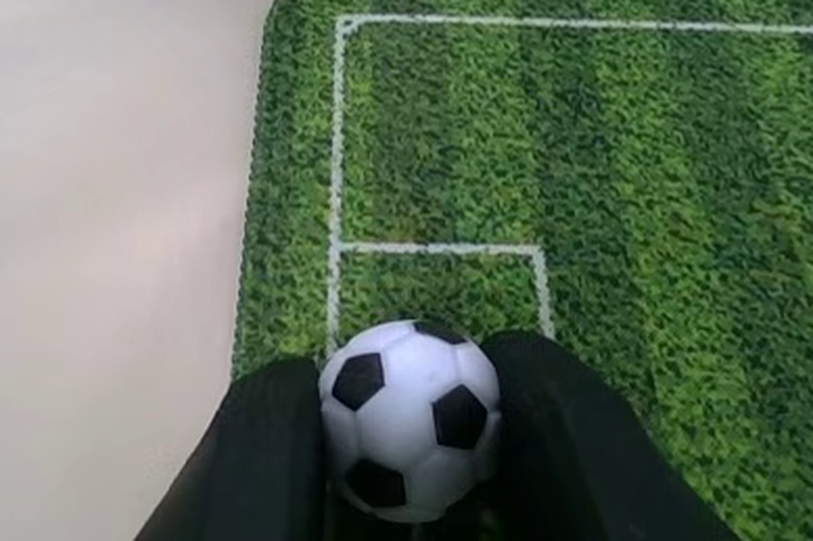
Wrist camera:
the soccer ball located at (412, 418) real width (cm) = 1.8
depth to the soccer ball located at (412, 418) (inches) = 3.2
